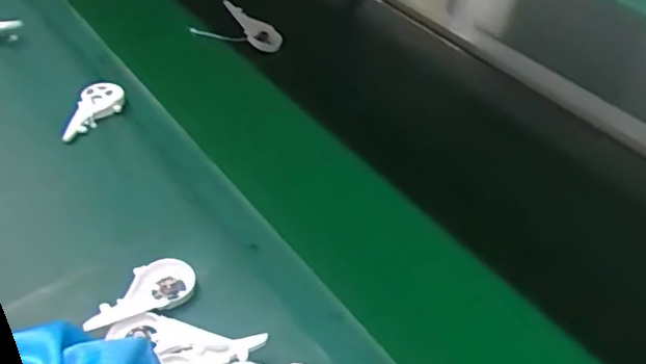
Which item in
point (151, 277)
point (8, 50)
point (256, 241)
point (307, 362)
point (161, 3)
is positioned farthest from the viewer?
point (161, 3)

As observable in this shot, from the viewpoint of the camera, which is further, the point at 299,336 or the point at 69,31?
the point at 69,31

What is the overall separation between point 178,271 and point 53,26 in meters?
0.537

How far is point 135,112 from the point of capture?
0.735 metres

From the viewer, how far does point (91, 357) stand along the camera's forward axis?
1.025 ft

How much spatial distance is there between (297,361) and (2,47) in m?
0.629

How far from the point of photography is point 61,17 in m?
0.907

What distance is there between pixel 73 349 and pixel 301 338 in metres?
0.198

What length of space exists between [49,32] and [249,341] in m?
0.623

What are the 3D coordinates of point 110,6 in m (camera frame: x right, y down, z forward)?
(-0.361, -0.298, 1.061)

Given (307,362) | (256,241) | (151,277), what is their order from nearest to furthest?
(307,362)
(151,277)
(256,241)

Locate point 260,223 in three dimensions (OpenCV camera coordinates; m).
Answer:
(-0.060, 0.039, 0.596)

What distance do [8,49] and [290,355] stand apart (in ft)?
2.024

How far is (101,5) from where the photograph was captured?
3.484 feet

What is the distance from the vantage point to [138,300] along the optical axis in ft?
1.701

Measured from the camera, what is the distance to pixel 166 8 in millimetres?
1029

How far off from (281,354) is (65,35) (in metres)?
0.626

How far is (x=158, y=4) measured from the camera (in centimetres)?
104.4

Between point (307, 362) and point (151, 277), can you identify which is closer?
point (307, 362)

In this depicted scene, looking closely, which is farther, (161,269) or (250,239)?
(250,239)

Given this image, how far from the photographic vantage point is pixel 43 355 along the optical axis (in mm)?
310

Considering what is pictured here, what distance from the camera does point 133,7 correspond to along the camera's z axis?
1.059 m

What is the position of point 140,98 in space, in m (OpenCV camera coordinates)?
(-0.217, -0.100, 0.744)
